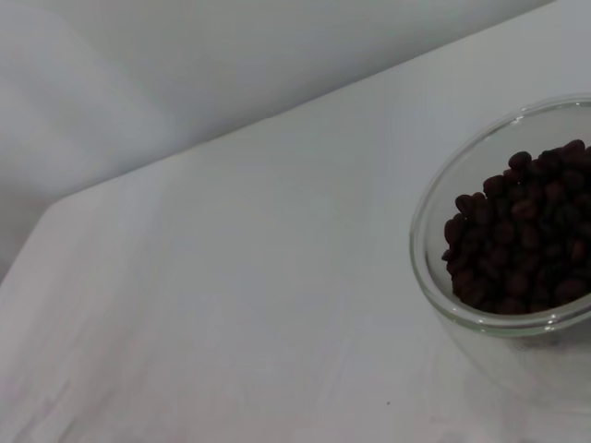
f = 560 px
Point <281, 158> and point <135, 83>: distance (cm)? Answer in JSON. Answer: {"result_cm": 19.8}
What's the distance between point <450, 60> and point <259, 37> (cm)? Answer in JSON. Answer: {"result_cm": 16.9}
Give me the range from the camera to point <135, 83>. I need it in cm. Answer in JSON. Answer: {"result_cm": 56.1}
the depth at point <259, 37> (cm)? Answer in JSON. Answer: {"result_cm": 47.0}
Of point <28, 359> and point <391, 185>, which has the smaller depth? Answer in JSON. Answer: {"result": "point <391, 185>"}
Is point <281, 158> nearer to the point the photo was taken from than point <482, 146>? Answer in JSON. Answer: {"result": false}
Could you check if point <450, 60> is closer to the camera than 92 centimetres? Answer in JSON. Answer: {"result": true}
